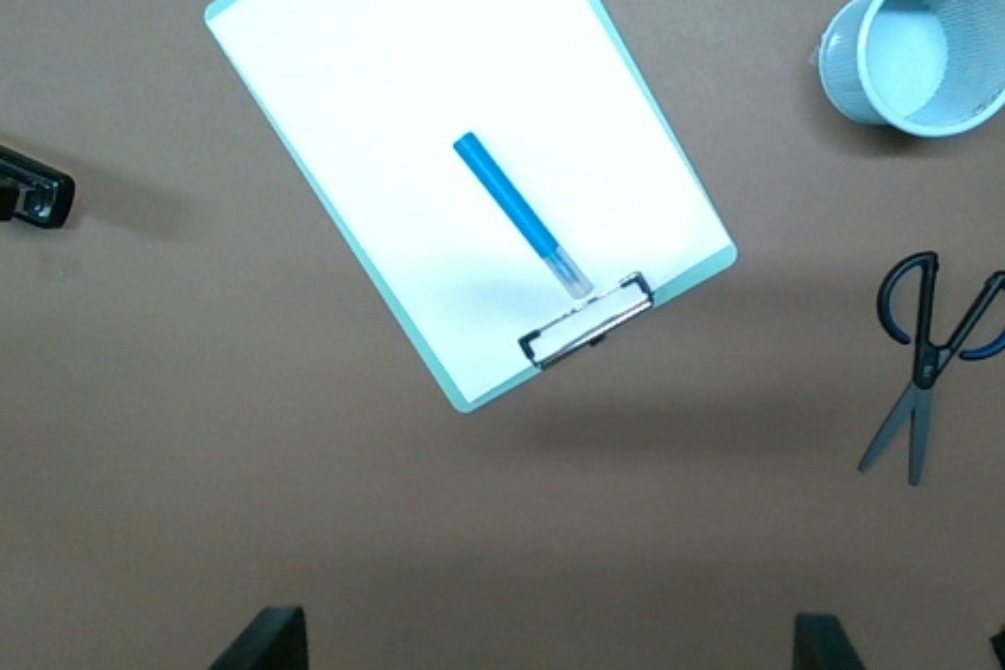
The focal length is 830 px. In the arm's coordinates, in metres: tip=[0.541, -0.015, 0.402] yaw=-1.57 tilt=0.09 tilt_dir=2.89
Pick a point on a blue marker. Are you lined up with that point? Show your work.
Blue marker: at (475, 157)
Going straight down, the gripper lands at: (603, 302)
Offset right in the image ≈ -0.080 m
Offset up in the image ≈ 0.096 m
Image right, in the arm's axes = (cos(yaw), sin(yaw)) = (cos(-1.57), sin(-1.57)) = (0.001, -1.000)
Image up, in the arm's axes = (-sin(yaw), cos(yaw)) = (1.000, 0.001)
Move = offset right × image right + offset up × image up = -0.080 × (0.001, -1.000) + 0.096 × (1.000, 0.001) = (0.096, 0.080) m
Goal = tip + move = (0.541, -0.015) + (0.096, 0.080) = (0.637, 0.065) m
Distance to move = √(0.096² + 0.080²) = 0.125 m
Lined up (within 0.02 m)? 0.125 ≥ 0.02, so no
